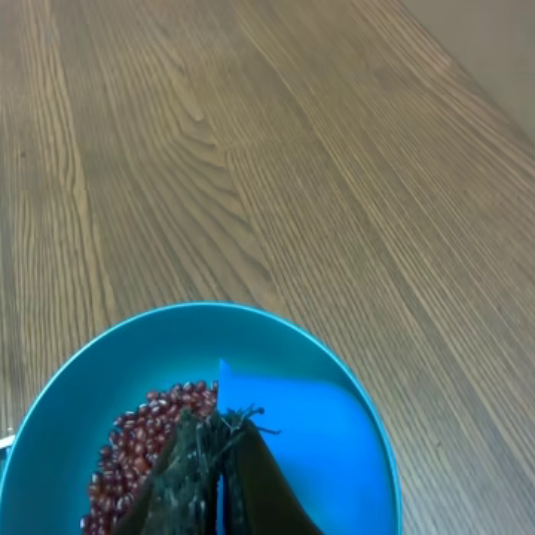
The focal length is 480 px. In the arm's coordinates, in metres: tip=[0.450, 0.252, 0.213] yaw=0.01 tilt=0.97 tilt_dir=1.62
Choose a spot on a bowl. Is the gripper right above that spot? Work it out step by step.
Bowl: pixel (164, 348)
Where the gripper would land: (244, 517)
Gap right in the picture ≈ -0.042 m
Gap up in the picture ≈ 0.077 m
Picture right, in the arm's axes = (cos(yaw), sin(yaw)) = (cos(0.01), sin(0.01)) = (1.000, 0.010)
Picture up, in the arm's axes = (-sin(yaw), cos(yaw)) = (-0.010, 1.000)
Move = gap right × picture right + gap up × picture up = -0.042 × (1.000, 0.010) + 0.077 × (-0.010, 1.000) = (-0.043, 0.077) m
Goal = tip + move = (0.450, 0.252) + (-0.043, 0.077) = (0.407, 0.329) m
Length of the move = √((-0.043)² + 0.077²) = 0.088 m
Lined up (within 0.02 m)? 0.088 ≥ 0.02, so no
